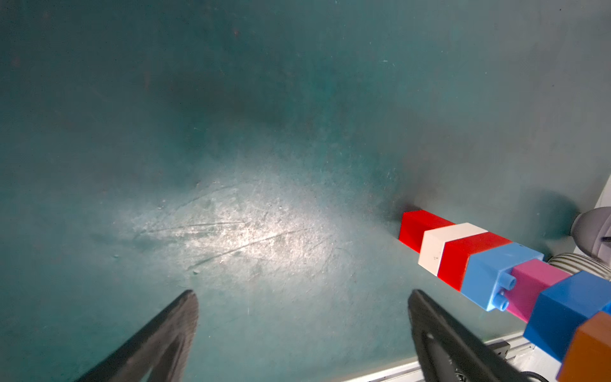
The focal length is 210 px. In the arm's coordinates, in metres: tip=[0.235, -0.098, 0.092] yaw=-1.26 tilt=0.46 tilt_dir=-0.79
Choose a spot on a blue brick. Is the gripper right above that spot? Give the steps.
Blue brick: pixel (488, 277)
Going straight down, the gripper lands at: (260, 228)
Offset right in the image ~ 0.142 m
Offset up in the image ~ -0.025 m
Image right, in the arm's axes = (cos(yaw), sin(yaw)) = (cos(-1.26), sin(-1.26)) = (0.306, -0.952)
Image up, in the arm's axes = (-sin(yaw), cos(yaw)) = (0.952, 0.306)
Move = offset right * image right + offset up * image up = 0.142 * (0.306, -0.952) + (-0.025) * (0.952, 0.306) = (0.020, -0.143) m
Target = tip + move = (0.235, -0.098) + (0.020, -0.143) = (0.255, -0.241) m
Length of the move = sqrt(0.020**2 + (-0.143)**2) = 0.144 m
Lined up (within 0.02 m)? 0.144 >= 0.02, so no
